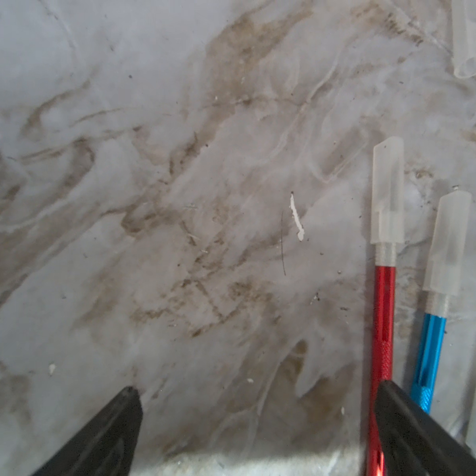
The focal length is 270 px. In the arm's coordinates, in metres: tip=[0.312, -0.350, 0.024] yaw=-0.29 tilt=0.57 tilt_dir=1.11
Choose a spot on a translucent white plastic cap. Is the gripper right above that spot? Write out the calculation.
Translucent white plastic cap: at (446, 252)
Where the gripper would land: (250, 384)
Gap right in the picture ≈ 0.082 m
Gap up in the picture ≈ 0.051 m
Picture right, in the arm's axes = (cos(yaw), sin(yaw)) = (cos(-0.29), sin(-0.29)) = (0.958, -0.286)
Picture up, in the arm's axes = (-sin(yaw), cos(yaw)) = (0.286, 0.958)
Move = gap right × picture right + gap up × picture up = 0.082 × (0.958, -0.286) + 0.051 × (0.286, 0.958) = (0.093, 0.025) m
Goal = tip + move = (0.312, -0.350) + (0.093, 0.025) = (0.405, -0.325) m
Distance to move = √(0.093² + 0.025²) = 0.096 m
Lined up (within 0.02 m)? 0.096 ≥ 0.02, so no
